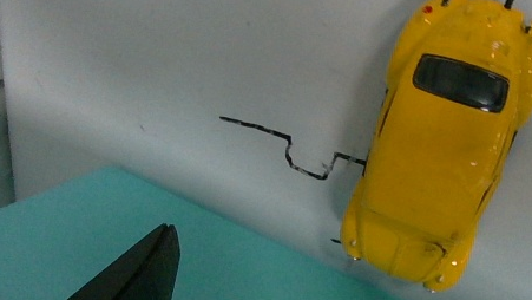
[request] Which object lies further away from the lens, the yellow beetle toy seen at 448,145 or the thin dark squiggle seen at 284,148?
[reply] The thin dark squiggle.
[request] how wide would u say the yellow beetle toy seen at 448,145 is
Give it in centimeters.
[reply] 3.8 cm.
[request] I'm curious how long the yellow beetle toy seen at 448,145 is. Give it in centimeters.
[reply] 9.5 cm.
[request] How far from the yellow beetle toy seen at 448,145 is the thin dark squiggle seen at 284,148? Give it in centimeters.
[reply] 7.9 cm.
